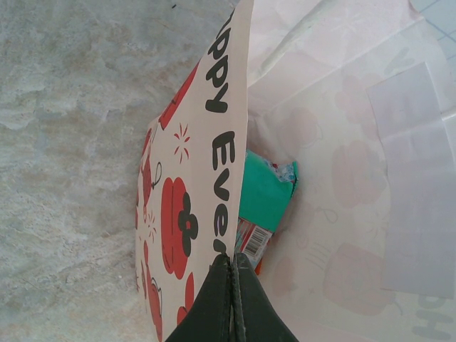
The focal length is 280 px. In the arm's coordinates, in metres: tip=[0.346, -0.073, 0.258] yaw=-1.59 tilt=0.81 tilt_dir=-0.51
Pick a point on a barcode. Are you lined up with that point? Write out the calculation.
Barcode: at (253, 243)
Going straight down, the gripper lands at: (195, 260)
Offset right in the picture ~ 0.103 m
Offset up in the picture ~ 0.002 m
Picture right, in the arm's axes = (cos(yaw), sin(yaw)) = (cos(-1.59), sin(-1.59)) = (-0.019, -1.000)
Picture up, in the arm's axes = (-sin(yaw), cos(yaw)) = (1.000, -0.019)
Move = offset right * picture right + offset up * picture up = 0.103 * (-0.019, -1.000) + 0.002 * (1.000, -0.019) = (0.000, -0.103) m
Goal = tip + move = (0.346, -0.073) + (0.000, -0.103) = (0.346, -0.176) m
Length of the move = sqrt(0.000**2 + (-0.103)**2) = 0.103 m
Lined up (within 0.02 m)? 0.103 >= 0.02, so no
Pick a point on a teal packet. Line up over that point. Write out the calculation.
Teal packet: at (265, 193)
Going straight down, the gripper lands at: (195, 260)
Offset right in the picture ~ 0.107 m
Offset up in the picture ~ 0.049 m
Picture right, in the arm's axes = (cos(yaw), sin(yaw)) = (cos(-1.59), sin(-1.59)) = (-0.019, -1.000)
Picture up, in the arm's axes = (-sin(yaw), cos(yaw)) = (1.000, -0.019)
Move = offset right * picture right + offset up * picture up = 0.107 * (-0.019, -1.000) + 0.049 * (1.000, -0.019) = (0.047, -0.108) m
Goal = tip + move = (0.346, -0.073) + (0.047, -0.108) = (0.393, -0.181) m
Length of the move = sqrt(0.047**2 + (-0.108)**2) = 0.118 m
Already lined up (within 0.02 m)? 0.118 >= 0.02, so no
